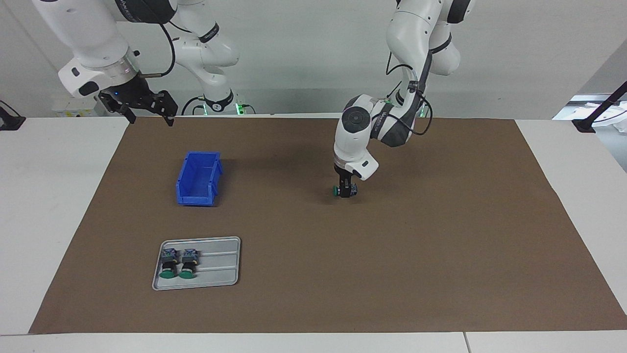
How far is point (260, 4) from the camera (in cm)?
146.7
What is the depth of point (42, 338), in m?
0.763
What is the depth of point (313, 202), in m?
1.013
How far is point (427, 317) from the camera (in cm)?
80.5
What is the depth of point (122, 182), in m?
1.041
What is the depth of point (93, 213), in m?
0.971
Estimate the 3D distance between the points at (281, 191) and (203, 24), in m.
0.617
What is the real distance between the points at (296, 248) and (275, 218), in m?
0.123
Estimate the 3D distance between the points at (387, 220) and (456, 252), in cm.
22.0
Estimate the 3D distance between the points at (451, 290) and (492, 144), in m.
0.635
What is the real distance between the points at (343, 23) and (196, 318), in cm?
146.8
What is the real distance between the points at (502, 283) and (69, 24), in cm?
112.9
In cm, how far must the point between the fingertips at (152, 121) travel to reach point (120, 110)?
7.1
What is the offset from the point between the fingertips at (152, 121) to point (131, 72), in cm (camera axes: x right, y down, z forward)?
5.0, -6.2, -16.5
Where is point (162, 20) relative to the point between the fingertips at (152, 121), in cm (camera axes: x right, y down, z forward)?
11.8, -14.9, -18.3
